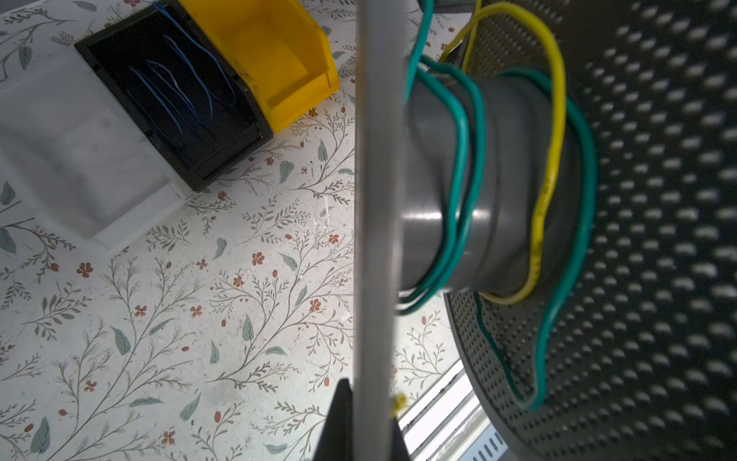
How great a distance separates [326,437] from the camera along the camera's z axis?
0.069m

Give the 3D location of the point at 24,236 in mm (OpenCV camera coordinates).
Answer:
(-406, 6, 328)

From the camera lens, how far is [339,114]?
0.444 m

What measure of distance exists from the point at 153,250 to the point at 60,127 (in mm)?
179

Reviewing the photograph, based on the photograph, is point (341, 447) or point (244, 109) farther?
point (244, 109)

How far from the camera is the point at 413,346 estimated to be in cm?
41.0

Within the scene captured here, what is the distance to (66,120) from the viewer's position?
34.2 centimetres

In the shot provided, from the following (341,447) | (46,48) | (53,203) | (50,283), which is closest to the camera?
(341,447)

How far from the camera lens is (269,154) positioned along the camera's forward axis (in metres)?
0.409

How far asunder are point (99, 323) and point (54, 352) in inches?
1.96

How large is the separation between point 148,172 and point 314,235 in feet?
0.742

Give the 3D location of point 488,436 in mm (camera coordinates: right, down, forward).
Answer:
(168, 269, 413)

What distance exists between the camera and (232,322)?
36.3cm

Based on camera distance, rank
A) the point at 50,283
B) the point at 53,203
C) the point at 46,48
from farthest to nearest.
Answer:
1. the point at 46,48
2. the point at 50,283
3. the point at 53,203

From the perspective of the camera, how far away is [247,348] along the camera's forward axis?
0.362 m

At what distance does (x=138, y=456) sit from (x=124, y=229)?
0.240 metres

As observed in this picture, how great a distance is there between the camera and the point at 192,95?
0.393 m

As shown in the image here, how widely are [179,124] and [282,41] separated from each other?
19.3 centimetres

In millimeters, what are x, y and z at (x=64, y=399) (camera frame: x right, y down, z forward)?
(-339, 176, 312)

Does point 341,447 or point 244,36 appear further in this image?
point 244,36

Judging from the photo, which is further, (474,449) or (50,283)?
(474,449)

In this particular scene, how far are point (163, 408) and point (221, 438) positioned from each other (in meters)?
0.075

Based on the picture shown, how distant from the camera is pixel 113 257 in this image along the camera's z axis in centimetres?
34.4
